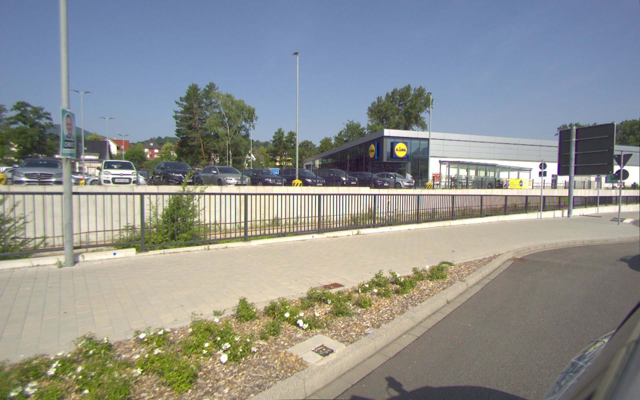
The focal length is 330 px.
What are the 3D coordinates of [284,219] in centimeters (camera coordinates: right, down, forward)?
(-182, 133, 1939)

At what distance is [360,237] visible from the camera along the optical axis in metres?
10.1

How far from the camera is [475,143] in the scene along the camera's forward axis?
1735 inches

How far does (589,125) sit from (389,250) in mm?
19967

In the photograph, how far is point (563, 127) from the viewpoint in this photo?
21728 millimetres

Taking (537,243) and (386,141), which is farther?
(386,141)

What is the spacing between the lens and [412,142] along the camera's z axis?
136ft

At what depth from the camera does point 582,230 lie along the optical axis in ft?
44.9

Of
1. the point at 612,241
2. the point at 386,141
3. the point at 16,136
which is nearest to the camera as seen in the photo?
the point at 612,241

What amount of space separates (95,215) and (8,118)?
8576cm

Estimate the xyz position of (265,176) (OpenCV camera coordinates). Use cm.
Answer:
(-284, -105, 1863)

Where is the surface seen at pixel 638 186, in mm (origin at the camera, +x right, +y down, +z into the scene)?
(46958, -1408, 48144)

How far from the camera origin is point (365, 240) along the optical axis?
974cm

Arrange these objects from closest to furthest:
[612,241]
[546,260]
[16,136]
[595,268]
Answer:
[595,268], [546,260], [612,241], [16,136]

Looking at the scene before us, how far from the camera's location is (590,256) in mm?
8504

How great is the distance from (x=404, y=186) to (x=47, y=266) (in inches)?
930

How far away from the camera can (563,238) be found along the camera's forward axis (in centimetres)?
1112

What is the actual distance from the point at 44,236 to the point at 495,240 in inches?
641

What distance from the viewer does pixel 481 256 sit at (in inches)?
306

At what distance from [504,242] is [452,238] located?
1.44 metres

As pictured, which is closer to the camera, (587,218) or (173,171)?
(173,171)

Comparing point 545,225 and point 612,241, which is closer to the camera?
point 612,241

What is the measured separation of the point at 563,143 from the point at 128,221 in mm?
25908
